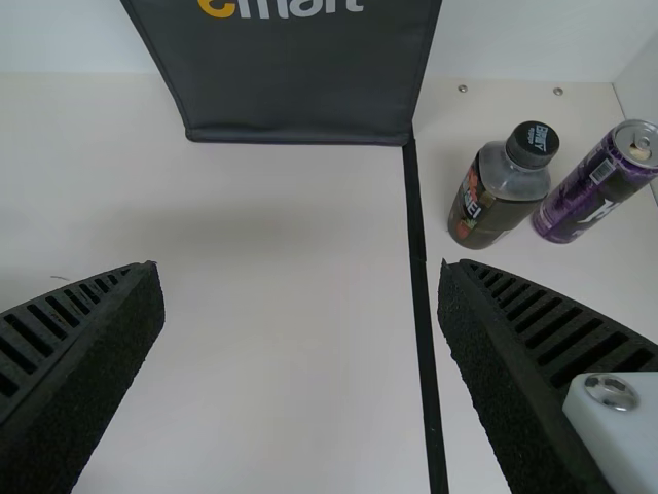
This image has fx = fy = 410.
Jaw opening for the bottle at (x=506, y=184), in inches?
2.9 in

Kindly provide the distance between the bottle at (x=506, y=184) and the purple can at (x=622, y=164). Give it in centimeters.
10.3 cm

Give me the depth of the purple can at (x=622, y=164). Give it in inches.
14.2 in

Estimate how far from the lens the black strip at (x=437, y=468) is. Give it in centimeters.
38.3 cm

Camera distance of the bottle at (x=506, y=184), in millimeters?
371 mm

